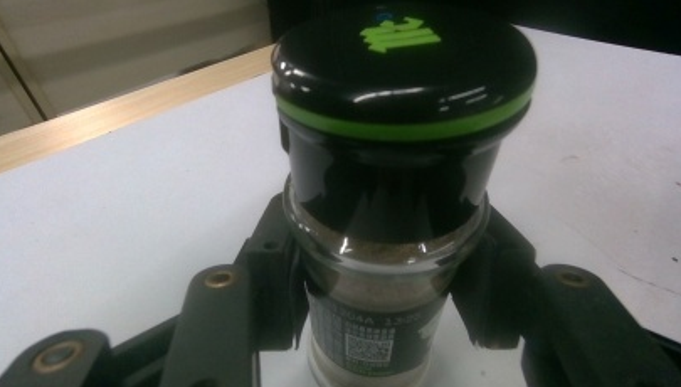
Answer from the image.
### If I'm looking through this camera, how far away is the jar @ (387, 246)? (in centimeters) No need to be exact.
5 cm from the camera.

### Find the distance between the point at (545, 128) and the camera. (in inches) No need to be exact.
It's roughly 9 in from the lens.

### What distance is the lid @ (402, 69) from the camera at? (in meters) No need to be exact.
About 0.04 m from the camera.

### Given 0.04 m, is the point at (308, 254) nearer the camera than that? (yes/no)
No.

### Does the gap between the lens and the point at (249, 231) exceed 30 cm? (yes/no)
No.

